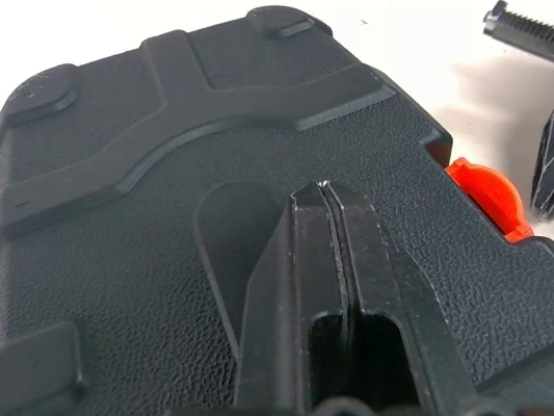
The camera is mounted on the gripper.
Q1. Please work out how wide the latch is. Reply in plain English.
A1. Roughly 0.4 inches.

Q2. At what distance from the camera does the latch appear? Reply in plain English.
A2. It's about 4.3 inches away.

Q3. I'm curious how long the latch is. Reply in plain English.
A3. Estimated 1.1 inches.

